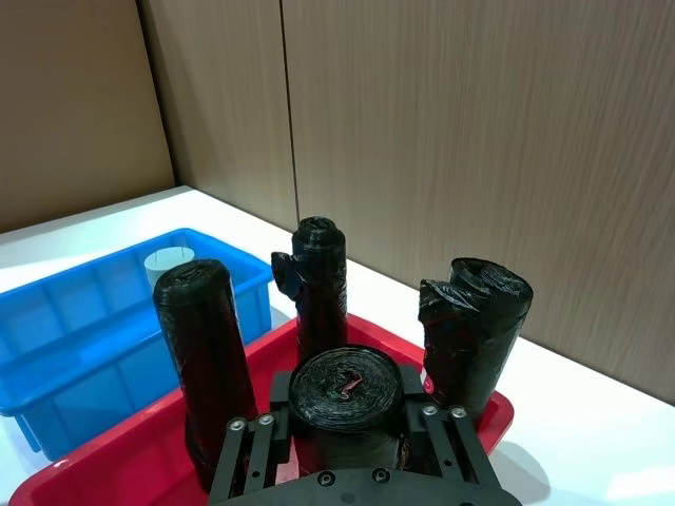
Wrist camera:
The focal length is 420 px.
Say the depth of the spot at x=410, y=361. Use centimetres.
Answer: 30.6 centimetres.
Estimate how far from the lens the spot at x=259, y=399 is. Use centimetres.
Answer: Around 33.3 centimetres.
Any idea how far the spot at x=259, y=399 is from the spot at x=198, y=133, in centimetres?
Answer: The distance is about 60.2 centimetres.
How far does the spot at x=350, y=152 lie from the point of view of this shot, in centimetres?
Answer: It's about 51.9 centimetres away.
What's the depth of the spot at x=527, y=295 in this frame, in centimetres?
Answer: 21.1 centimetres or so.
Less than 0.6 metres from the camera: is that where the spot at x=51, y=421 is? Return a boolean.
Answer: true
